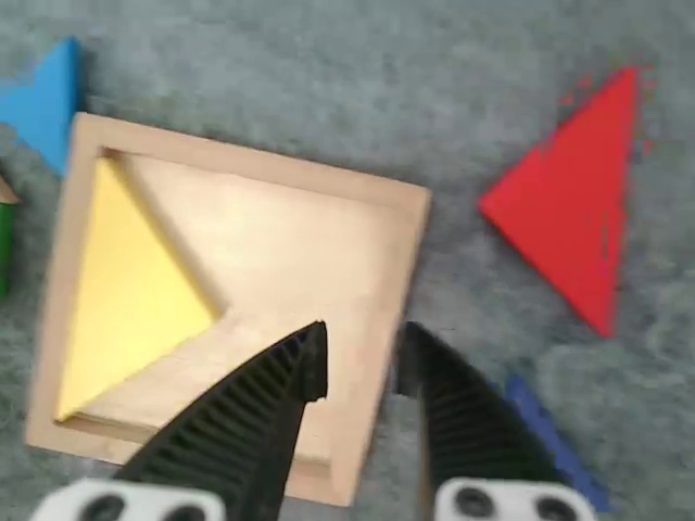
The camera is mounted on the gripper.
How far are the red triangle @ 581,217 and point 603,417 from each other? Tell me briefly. Looks like 3.0 inches.
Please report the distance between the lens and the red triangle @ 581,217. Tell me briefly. The red triangle @ 581,217 sits about 6.9 inches away.
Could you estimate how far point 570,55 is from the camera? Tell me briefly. 6.8 inches from the camera.
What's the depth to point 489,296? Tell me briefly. Approximately 7.1 inches.
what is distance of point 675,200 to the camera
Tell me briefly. Around 6.9 inches.
